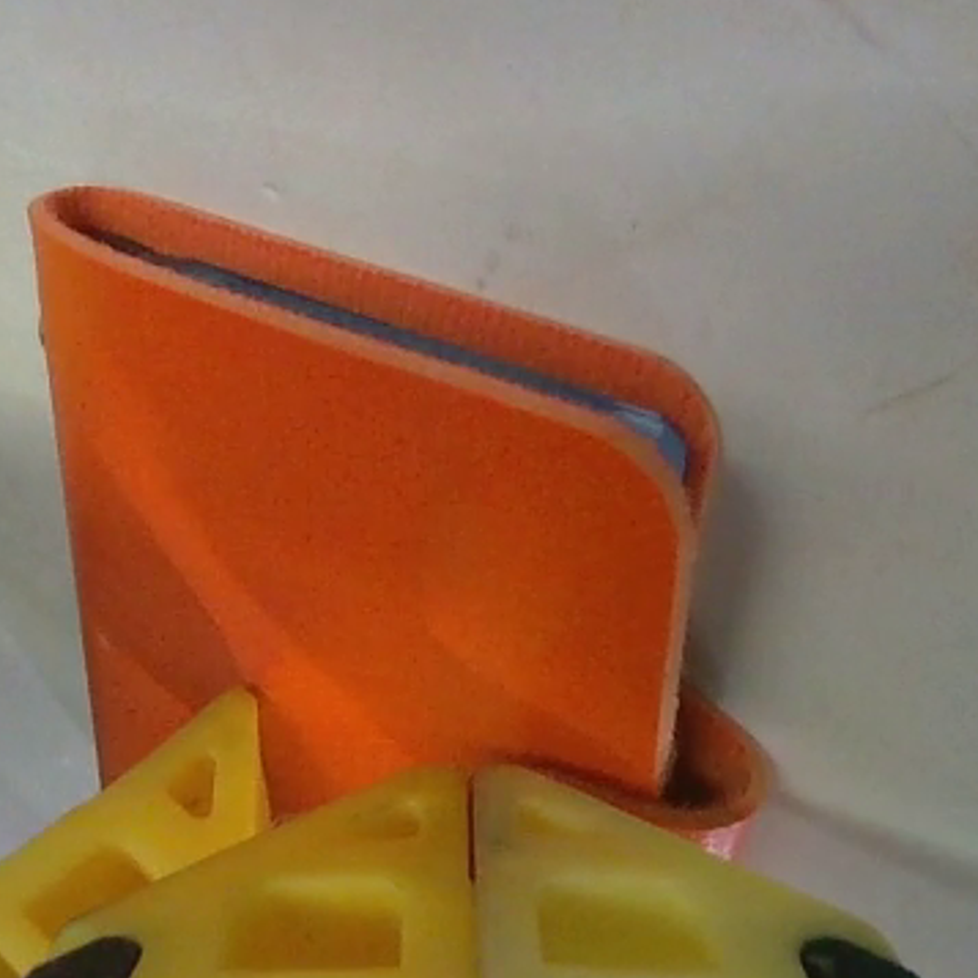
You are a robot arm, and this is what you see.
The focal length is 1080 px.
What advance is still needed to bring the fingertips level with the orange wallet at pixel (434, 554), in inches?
approx. 0.4 inches
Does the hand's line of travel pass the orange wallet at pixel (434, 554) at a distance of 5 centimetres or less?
yes
